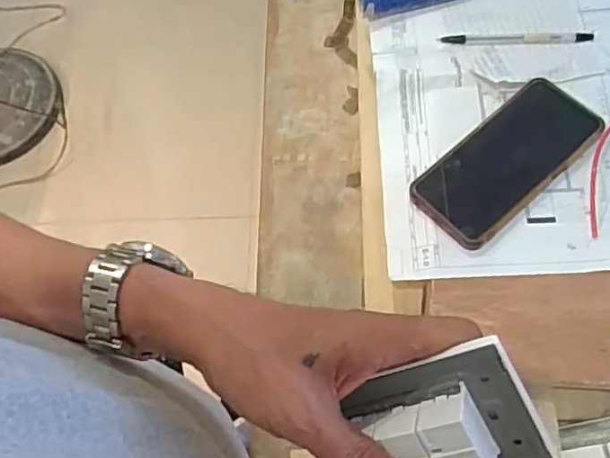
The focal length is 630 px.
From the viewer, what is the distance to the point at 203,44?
1.989 m

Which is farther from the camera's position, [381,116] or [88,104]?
[88,104]

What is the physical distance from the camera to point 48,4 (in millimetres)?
2089

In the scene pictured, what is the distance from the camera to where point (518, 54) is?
58.0 centimetres

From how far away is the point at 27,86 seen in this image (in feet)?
6.160

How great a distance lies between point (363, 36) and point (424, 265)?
266 mm

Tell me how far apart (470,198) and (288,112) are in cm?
23.9

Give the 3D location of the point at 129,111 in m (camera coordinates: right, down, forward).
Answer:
(-0.603, -0.407, 2.196)

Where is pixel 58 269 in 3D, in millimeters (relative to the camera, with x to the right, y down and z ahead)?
(-129, 21, 336)

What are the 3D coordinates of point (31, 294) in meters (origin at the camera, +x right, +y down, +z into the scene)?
(-0.145, 0.035, 0.341)

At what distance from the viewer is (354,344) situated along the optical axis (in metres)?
0.298

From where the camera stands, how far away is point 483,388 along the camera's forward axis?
0.305m

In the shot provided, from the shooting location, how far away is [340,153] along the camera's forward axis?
0.642m

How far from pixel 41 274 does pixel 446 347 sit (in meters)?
0.213

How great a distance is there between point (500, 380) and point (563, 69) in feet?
1.213

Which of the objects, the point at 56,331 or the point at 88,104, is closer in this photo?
the point at 56,331

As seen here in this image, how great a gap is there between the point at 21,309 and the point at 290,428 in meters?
0.166

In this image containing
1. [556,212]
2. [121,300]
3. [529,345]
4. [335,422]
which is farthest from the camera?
[556,212]

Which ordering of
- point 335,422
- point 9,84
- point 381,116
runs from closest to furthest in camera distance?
point 335,422
point 381,116
point 9,84

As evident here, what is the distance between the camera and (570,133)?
52.4 cm

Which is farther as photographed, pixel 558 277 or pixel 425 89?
pixel 425 89

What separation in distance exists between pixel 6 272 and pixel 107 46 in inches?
74.26

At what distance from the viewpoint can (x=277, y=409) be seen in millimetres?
284
